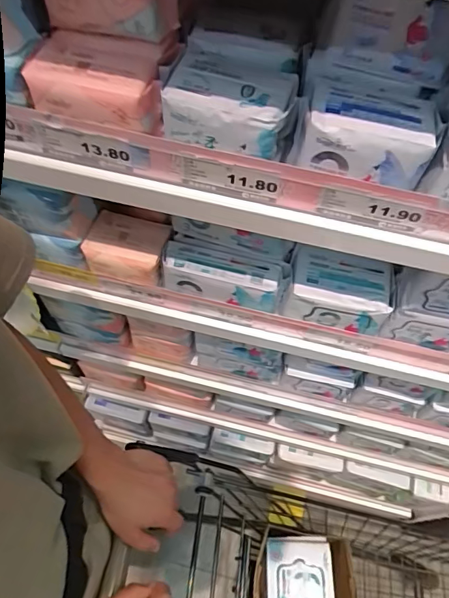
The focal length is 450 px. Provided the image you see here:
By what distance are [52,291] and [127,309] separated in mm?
112

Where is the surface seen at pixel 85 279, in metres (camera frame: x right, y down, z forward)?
(-0.189, -0.027, 0.616)

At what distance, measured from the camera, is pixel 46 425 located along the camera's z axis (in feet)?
1.285

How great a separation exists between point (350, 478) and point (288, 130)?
943 millimetres

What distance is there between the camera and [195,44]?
39.7 cm

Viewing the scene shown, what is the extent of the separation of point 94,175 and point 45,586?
1.179ft

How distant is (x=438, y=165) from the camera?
0.379 meters

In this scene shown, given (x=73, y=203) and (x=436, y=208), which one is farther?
(x=73, y=203)

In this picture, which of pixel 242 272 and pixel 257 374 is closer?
pixel 242 272

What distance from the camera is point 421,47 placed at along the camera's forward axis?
352mm

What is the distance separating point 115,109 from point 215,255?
9.70 inches

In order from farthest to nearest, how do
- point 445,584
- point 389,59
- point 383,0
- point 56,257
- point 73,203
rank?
point 445,584, point 56,257, point 73,203, point 389,59, point 383,0

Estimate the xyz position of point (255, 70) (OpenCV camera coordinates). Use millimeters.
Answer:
(27, -197, 391)

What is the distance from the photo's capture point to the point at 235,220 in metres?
0.434

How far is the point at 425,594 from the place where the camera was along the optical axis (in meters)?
0.863

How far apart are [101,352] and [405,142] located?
0.659m

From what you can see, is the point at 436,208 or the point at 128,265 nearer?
the point at 436,208

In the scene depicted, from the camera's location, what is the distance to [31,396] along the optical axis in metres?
0.365

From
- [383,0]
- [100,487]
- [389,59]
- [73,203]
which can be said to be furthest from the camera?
[73,203]

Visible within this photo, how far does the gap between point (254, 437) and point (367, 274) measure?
0.618 m

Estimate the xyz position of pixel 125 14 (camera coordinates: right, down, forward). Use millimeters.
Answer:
(-80, -229, 366)

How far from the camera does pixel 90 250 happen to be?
0.580 metres

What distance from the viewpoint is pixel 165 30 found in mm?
388
